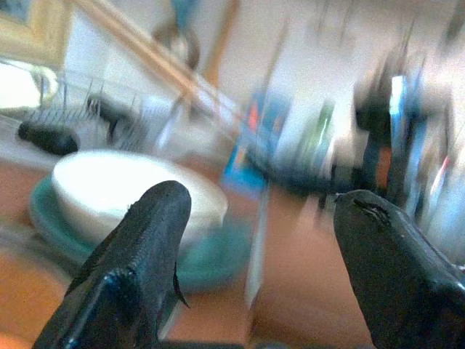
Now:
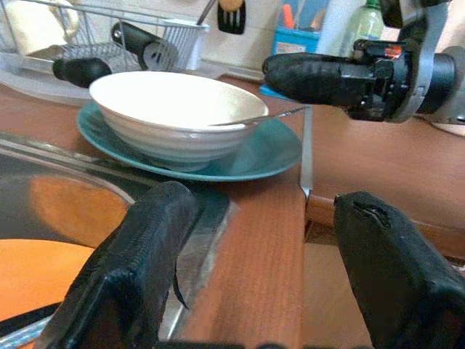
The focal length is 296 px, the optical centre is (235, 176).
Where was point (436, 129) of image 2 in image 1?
hidden
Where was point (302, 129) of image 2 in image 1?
[256, 221]
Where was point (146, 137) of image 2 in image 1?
[102, 228]
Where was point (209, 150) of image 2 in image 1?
hidden
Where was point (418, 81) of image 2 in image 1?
hidden
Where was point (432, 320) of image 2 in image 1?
on the gripper
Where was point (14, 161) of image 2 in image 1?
out of view
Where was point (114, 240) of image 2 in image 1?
on the gripper
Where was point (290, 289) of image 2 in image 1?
out of view
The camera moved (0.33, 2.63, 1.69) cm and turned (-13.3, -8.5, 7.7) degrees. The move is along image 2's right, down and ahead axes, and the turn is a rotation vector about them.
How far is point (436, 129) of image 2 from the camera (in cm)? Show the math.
In image 1: hidden, so can't triangulate
Depth by eye ~ 63.5 cm
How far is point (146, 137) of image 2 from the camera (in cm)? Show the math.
In image 1: (102, 228)
Lens distortion: small
Corrected for the turn = (102, 228) rotated by (13.3, 8.5, -7.7) degrees = (157, 171)
Parallax in y = 171 - 137 = 34 px
Pixels from centre = 171 - 176 = -5 px
Depth = (focal length * move down - pixels from centre * move ahead) / parallax = (296 * 2.63 - (-5) * 1.69) / 34 = (778.48 - (-8.45)) / 34 = 786.93 / 34 = 23.1 cm
